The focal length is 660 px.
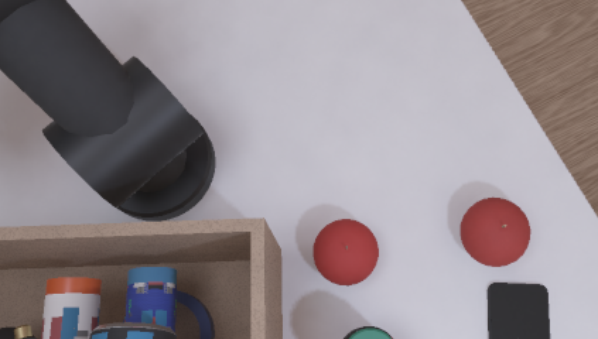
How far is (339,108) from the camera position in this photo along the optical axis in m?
0.830

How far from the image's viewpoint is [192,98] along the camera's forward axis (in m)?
0.842

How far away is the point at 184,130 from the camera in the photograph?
0.663 meters

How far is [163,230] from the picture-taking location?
0.579 m

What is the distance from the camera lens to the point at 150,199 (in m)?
0.776

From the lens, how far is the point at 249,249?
0.690 metres

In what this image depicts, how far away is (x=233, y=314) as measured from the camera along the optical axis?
2.535ft

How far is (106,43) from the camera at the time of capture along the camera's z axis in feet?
2.838
